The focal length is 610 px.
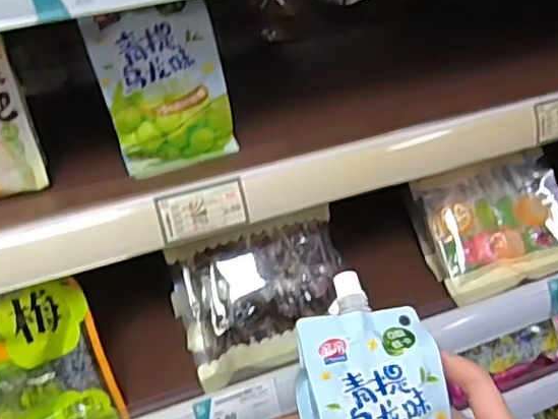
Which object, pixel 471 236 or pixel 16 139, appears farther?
pixel 471 236

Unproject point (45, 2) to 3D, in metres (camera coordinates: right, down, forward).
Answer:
(-0.124, -0.109, 0.325)

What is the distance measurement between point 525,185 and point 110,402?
438 millimetres

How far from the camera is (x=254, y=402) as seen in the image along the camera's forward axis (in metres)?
0.51

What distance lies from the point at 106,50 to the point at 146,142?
0.240 feet

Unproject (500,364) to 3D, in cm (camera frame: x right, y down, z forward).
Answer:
(25.4, 17.8, 69.5)

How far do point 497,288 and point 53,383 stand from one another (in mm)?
393

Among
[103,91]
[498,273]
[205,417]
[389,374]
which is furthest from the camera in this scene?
[498,273]

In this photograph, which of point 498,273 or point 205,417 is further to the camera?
point 498,273

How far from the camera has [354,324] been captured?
0.38m

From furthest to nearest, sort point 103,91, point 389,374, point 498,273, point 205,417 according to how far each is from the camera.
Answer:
point 498,273 → point 205,417 → point 103,91 → point 389,374

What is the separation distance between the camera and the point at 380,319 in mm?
385

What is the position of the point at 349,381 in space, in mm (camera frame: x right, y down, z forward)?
(41, 100, 353)

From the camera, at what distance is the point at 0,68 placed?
39.3cm

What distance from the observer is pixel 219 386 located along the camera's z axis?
50.2cm

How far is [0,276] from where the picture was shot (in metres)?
0.43

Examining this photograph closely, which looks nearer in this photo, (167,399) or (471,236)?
(167,399)

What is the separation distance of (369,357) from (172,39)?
0.24 m

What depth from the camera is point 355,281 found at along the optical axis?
390 millimetres

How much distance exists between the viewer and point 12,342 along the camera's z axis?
0.44 metres

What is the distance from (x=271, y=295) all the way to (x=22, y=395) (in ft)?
0.67

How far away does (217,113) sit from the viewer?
0.45 metres

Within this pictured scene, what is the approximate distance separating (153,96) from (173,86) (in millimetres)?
15
